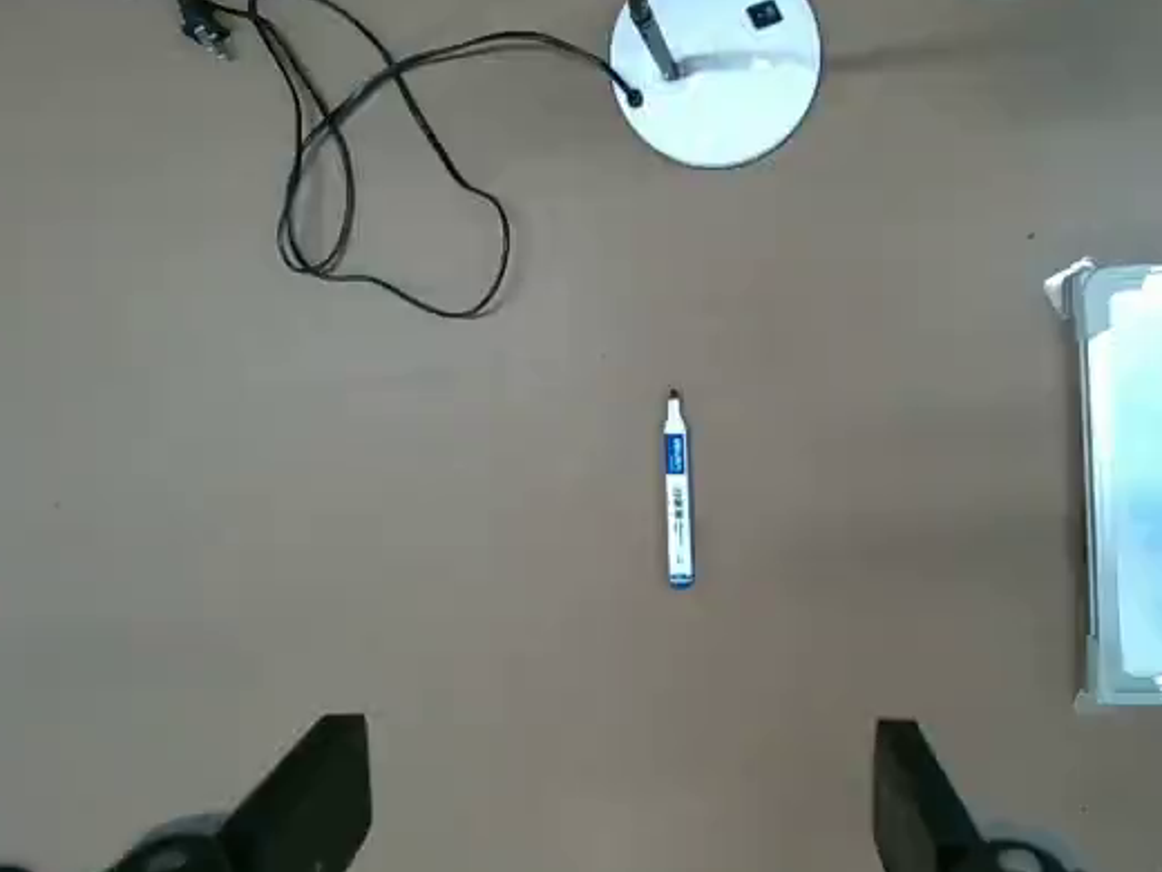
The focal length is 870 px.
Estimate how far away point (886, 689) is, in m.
0.61
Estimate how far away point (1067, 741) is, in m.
0.60
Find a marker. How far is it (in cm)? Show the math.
Position in the image: (675, 486)
Opposite edges: (673, 390), (682, 588)
Apparent size = sqrt((682 - 673)**2 + (588 - 390)**2) = 198 px
True size ~ 13.7 cm
Depth = focal length * true size / apparent size = 870 * 13.7 / 198 = 60.2 cm
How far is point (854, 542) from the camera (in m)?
0.60
